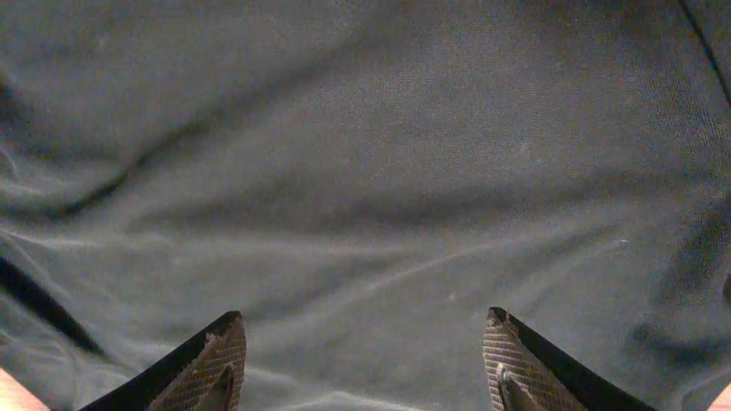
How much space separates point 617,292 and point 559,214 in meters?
0.06

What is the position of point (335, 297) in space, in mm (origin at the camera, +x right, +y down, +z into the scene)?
(-17, 58, 231)

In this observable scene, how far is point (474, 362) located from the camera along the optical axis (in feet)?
0.78

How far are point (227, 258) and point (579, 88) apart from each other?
208 mm

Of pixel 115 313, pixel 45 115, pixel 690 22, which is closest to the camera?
pixel 690 22

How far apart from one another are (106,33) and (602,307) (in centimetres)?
29.2

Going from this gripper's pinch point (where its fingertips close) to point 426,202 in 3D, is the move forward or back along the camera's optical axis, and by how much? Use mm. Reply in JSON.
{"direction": "forward", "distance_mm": 96}

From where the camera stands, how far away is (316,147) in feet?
0.61

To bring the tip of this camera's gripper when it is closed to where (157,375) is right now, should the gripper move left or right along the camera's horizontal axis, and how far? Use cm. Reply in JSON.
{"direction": "left", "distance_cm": 3.6}

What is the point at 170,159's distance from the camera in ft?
0.67

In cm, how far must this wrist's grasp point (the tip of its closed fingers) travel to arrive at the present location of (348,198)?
10.9

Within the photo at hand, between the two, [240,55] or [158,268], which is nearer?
[240,55]

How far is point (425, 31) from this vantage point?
0.504 ft

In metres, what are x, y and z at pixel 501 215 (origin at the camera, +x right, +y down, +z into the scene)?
(0.070, 0.006, 0.187)

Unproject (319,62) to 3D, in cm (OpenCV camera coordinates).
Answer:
(-1.9, -6.4, 16.6)

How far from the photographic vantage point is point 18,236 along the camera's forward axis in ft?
0.83

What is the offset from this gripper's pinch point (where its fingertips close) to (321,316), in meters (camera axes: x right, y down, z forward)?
(-0.026, 0.038, 0.146)

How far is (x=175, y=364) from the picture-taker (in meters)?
0.07

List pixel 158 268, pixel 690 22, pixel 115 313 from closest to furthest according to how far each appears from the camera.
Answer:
1. pixel 690 22
2. pixel 158 268
3. pixel 115 313

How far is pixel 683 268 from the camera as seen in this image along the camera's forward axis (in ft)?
0.60

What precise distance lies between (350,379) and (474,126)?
0.648 feet

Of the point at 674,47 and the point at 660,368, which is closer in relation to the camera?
the point at 674,47

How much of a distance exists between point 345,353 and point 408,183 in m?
0.14

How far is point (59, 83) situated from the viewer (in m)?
0.19

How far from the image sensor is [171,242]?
0.762 ft

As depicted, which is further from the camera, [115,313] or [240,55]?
[115,313]

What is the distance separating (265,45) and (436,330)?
0.19 m
